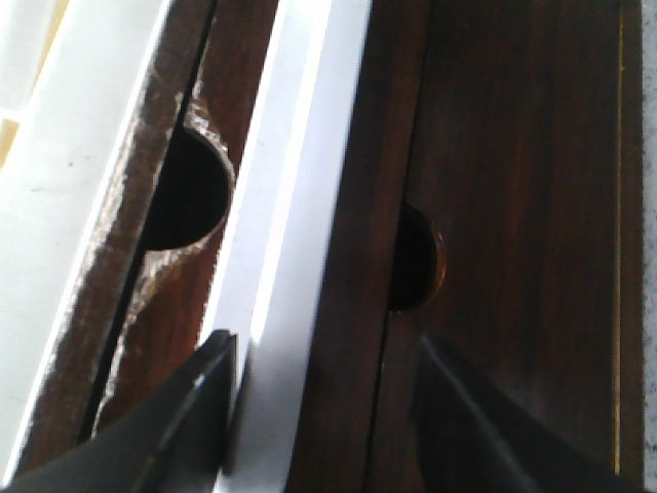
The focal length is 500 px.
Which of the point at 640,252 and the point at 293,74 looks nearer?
the point at 293,74

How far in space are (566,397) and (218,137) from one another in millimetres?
157

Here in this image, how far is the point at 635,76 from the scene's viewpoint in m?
0.239

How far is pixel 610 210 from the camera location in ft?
0.709

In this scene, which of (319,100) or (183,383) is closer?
(183,383)

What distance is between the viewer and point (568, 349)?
0.639 ft

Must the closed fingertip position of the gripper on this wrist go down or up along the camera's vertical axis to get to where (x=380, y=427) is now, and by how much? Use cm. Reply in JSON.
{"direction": "down", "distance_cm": 3.1}

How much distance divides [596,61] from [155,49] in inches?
7.52

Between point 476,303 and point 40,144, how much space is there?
0.151 metres

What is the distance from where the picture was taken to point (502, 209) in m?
0.197

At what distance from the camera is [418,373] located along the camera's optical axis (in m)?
0.112

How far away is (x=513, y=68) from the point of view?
213 mm

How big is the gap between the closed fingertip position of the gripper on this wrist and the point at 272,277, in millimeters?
25

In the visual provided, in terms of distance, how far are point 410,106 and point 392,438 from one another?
11.7 centimetres

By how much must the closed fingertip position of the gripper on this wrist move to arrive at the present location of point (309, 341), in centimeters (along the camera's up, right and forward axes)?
(0.5, -0.4, 0.4)

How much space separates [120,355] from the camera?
0.457 feet

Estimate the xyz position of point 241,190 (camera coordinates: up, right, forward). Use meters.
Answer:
(0.010, -0.026, 0.149)

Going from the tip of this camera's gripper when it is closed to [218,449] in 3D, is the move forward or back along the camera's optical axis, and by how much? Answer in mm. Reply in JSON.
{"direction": "back", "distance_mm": 20}

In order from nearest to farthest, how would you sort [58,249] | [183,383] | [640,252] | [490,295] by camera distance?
[183,383] < [58,249] < [490,295] < [640,252]

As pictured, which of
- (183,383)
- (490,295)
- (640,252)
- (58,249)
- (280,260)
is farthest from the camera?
(640,252)

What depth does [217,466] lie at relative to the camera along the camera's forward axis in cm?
9.6

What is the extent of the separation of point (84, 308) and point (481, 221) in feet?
0.452

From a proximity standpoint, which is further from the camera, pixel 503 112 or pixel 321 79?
pixel 503 112

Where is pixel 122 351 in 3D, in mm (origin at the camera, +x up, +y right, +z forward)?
(-35, -57, 140)

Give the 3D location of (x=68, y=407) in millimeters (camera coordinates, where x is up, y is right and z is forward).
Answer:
(-47, -68, 133)

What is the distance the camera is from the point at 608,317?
8.04 inches

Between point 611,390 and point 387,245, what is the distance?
4.28 inches
